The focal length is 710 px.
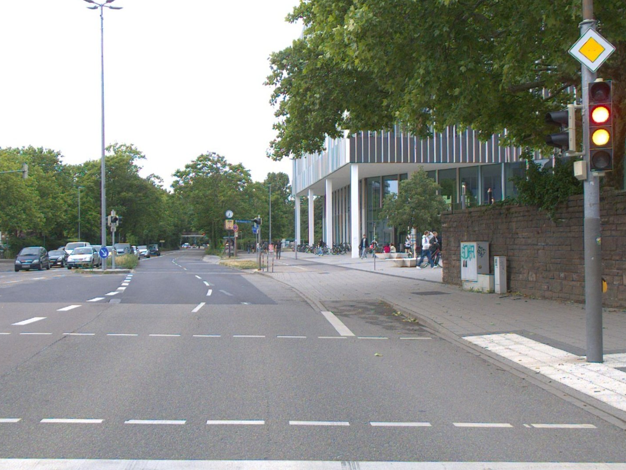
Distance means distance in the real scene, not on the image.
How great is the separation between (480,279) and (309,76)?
733 cm

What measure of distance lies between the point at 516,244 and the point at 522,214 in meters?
0.84

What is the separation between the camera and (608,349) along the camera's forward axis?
393 inches

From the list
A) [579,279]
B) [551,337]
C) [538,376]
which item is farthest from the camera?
[579,279]

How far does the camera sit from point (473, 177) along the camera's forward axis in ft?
264

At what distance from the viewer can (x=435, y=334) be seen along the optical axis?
12557mm

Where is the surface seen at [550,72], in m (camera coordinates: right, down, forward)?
(4.16, -2.73, 12.74)

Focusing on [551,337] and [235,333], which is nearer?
[551,337]

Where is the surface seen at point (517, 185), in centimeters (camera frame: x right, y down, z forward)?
(497, -114, 1759)

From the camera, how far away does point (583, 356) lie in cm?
967

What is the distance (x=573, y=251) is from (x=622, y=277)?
71.3 inches

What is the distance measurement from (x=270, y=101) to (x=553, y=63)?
9.03m

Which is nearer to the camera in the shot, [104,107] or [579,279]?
[579,279]

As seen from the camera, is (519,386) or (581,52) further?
(581,52)

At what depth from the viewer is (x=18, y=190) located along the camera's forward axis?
6749 centimetres

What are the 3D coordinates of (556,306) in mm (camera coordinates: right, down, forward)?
(5168, 1454, 15425)

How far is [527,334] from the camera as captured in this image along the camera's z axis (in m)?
11.9

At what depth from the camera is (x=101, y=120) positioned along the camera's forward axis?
38.9 metres

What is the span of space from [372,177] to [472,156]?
15436mm

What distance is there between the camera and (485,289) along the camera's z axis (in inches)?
789

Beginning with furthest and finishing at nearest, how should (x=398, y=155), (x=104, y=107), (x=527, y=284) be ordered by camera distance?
(x=398, y=155), (x=104, y=107), (x=527, y=284)

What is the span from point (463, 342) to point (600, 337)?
2.03m

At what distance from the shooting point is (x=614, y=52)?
922 cm
